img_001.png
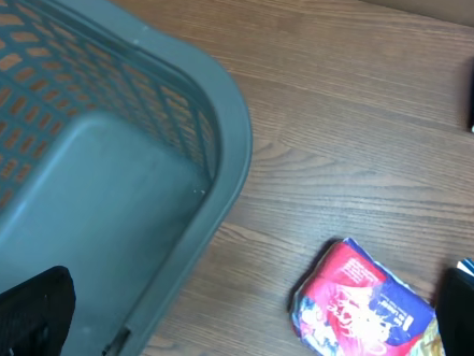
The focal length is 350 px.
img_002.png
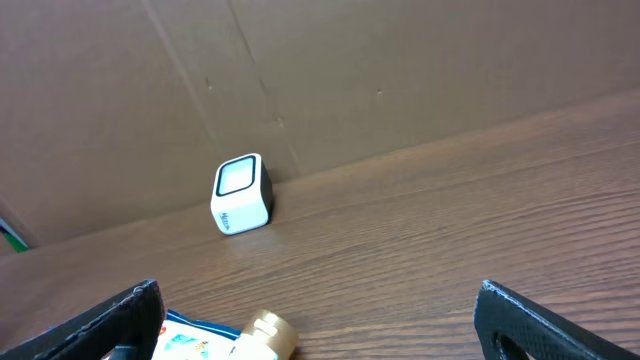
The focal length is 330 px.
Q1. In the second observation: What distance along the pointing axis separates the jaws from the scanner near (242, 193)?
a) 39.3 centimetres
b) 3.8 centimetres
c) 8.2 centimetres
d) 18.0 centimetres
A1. a

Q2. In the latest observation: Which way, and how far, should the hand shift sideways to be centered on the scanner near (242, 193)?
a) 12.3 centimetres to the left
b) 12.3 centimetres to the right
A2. a

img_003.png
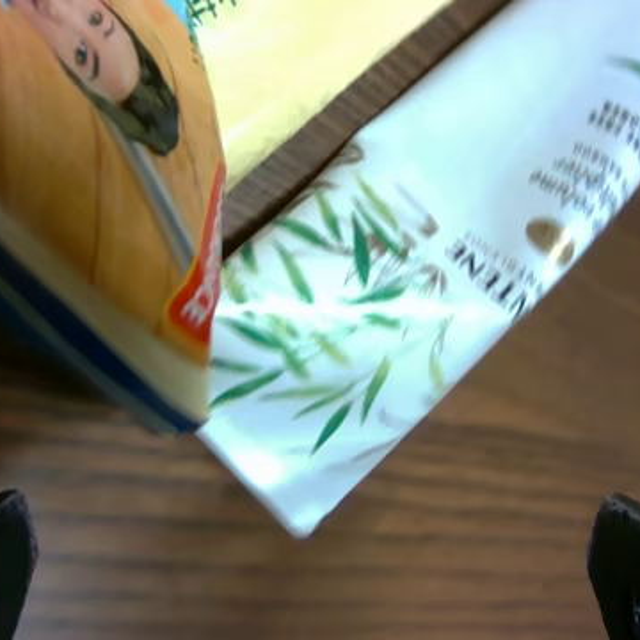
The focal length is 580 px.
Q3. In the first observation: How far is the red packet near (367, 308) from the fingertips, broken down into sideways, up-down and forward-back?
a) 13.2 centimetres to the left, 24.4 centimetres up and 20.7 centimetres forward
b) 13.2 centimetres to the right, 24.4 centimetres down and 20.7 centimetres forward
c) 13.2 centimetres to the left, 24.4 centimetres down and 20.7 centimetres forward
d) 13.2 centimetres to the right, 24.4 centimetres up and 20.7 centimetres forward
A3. b

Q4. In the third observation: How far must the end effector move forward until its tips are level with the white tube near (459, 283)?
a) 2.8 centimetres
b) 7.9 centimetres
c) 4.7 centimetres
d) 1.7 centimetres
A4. c

